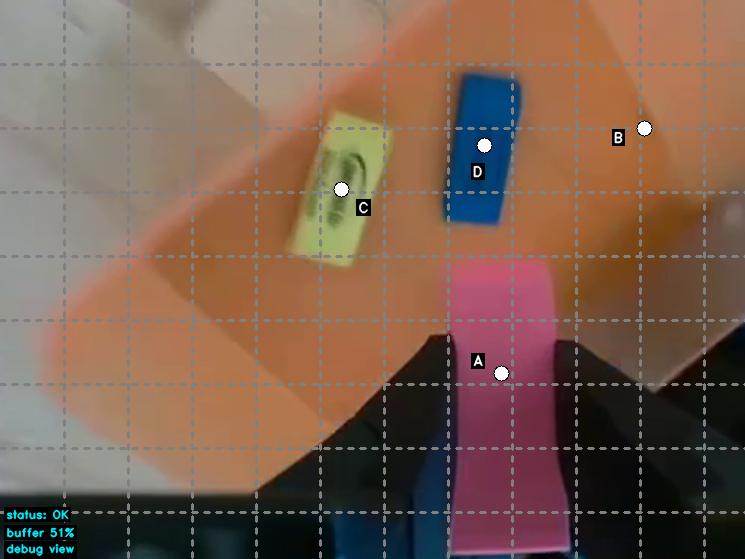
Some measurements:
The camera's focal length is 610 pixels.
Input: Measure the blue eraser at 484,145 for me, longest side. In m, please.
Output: 0.054
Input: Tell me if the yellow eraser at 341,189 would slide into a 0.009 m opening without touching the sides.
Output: No.
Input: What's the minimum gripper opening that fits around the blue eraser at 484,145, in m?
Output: 0.021
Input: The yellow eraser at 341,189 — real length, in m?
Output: 0.052
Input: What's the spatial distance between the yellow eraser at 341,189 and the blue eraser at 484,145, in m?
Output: 0.053
